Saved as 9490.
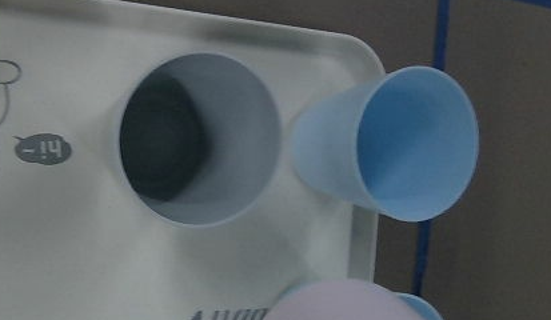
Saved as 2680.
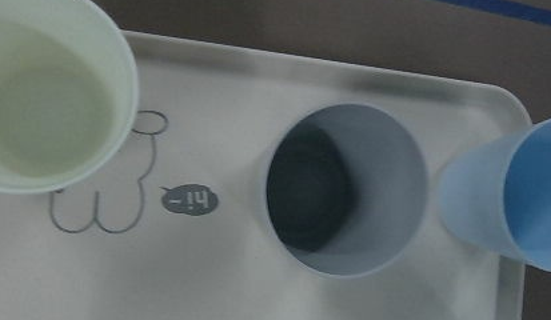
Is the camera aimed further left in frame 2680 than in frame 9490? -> yes
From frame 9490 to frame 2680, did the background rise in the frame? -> no
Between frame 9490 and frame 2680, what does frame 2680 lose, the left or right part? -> right
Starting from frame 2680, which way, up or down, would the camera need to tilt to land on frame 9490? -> down
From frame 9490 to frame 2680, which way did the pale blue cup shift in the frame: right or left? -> right
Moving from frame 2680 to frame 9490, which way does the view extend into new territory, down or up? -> down
